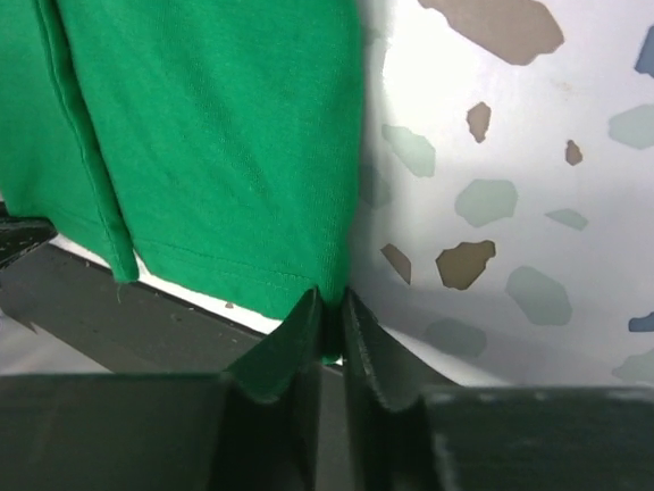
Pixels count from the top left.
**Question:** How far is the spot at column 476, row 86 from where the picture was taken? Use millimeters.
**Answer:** 92 millimeters.

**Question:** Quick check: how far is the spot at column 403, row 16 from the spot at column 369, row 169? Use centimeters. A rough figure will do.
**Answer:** 4 centimeters.

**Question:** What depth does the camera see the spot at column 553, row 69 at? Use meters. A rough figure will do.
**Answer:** 0.08 meters.

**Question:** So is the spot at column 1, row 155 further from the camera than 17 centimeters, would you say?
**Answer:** Yes.

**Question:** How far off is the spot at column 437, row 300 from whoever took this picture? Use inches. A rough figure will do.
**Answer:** 5 inches.

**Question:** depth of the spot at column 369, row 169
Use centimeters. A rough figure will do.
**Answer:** 12 centimeters.

